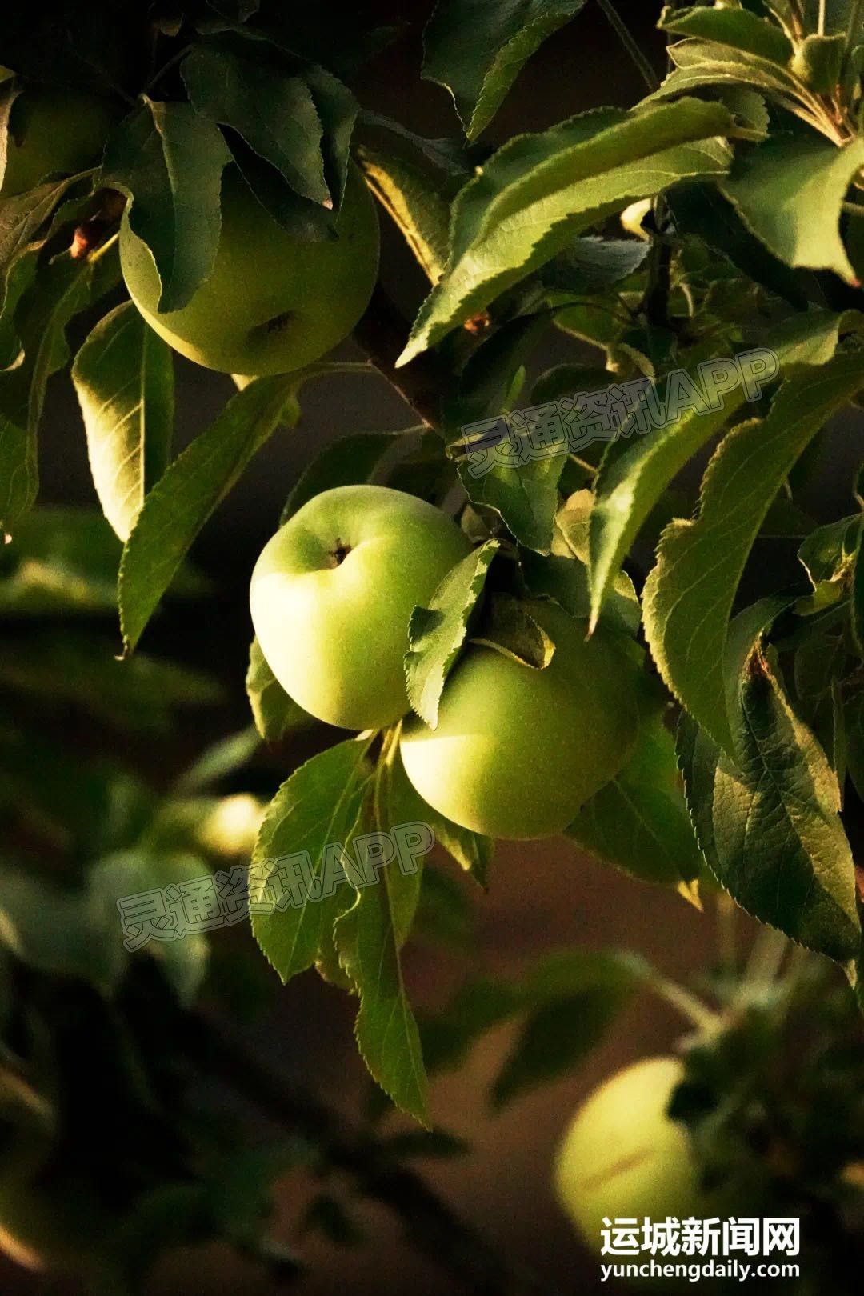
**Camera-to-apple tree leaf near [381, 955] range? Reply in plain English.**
Relative to the camera, the apple tree leaf near [381, 955] sits at a depth of 0.629 m.

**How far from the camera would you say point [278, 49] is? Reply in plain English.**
The distance from the camera to point [278, 49] is 0.588 m.

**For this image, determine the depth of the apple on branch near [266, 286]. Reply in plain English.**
The depth of the apple on branch near [266, 286] is 0.592 m.

